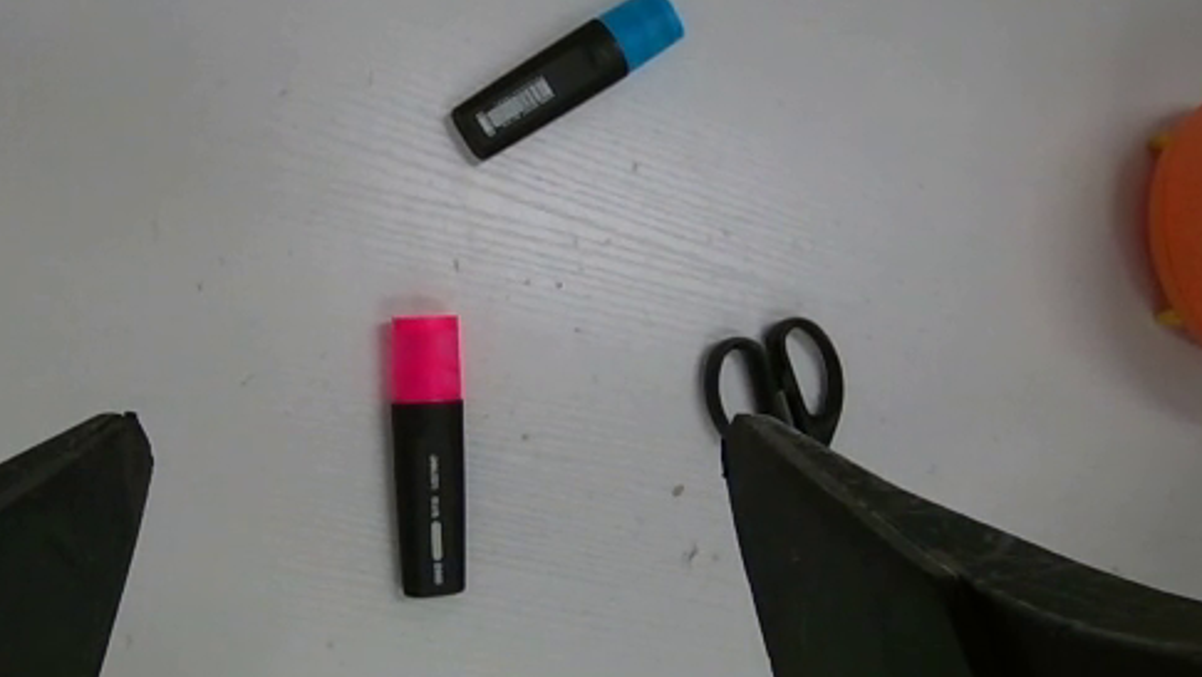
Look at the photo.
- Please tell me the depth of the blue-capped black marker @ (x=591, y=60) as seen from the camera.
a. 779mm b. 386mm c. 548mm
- b
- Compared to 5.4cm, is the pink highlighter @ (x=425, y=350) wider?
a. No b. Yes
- a
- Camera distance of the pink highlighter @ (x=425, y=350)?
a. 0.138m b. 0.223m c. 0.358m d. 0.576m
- c
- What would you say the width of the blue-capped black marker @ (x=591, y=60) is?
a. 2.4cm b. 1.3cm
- a
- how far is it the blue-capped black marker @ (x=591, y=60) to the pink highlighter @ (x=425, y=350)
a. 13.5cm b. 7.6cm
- a
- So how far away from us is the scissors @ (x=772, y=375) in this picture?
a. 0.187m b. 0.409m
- b
